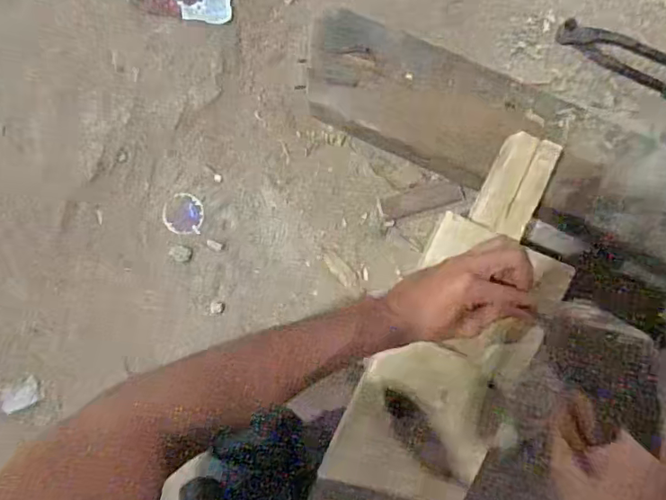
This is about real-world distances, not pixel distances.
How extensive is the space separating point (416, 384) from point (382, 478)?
0.093 meters

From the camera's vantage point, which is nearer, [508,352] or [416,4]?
[508,352]

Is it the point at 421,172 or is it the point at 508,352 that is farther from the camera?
the point at 421,172

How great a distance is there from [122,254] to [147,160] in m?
0.127

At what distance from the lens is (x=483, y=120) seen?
591 millimetres

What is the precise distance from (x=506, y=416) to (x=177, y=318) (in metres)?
0.407

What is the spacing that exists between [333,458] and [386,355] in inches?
4.18

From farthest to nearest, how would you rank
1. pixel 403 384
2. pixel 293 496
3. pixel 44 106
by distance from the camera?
pixel 44 106, pixel 403 384, pixel 293 496

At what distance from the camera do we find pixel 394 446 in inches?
19.80

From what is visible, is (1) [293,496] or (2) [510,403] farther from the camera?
(2) [510,403]

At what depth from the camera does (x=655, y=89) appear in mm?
640

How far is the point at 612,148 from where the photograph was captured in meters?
0.577

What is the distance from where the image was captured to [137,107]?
2.177 feet

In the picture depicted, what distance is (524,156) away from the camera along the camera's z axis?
53.3 cm

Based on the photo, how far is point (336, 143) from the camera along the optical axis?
0.668 m

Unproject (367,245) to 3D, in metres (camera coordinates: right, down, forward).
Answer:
(0.042, -0.005, 0.660)

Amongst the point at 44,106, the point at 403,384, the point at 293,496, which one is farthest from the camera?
the point at 44,106

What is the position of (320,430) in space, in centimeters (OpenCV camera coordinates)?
(-1.2, 16.1, 47.2)

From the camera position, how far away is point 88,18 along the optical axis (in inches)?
26.03

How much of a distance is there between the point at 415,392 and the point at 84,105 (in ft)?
1.697

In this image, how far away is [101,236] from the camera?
0.660 m

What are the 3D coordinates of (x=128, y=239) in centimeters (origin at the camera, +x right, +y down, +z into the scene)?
(-26.5, -1.3, 67.2)

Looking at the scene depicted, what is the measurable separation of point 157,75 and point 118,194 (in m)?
0.160
